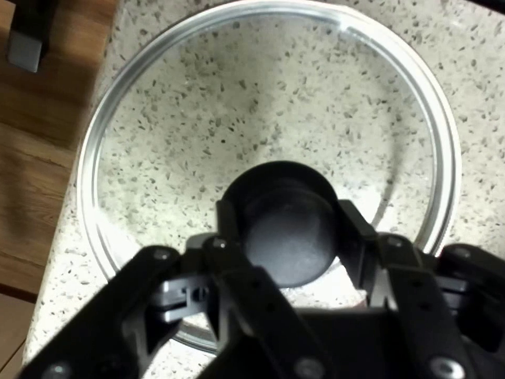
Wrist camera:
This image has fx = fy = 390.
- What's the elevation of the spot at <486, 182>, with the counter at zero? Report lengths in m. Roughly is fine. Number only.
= 0.00
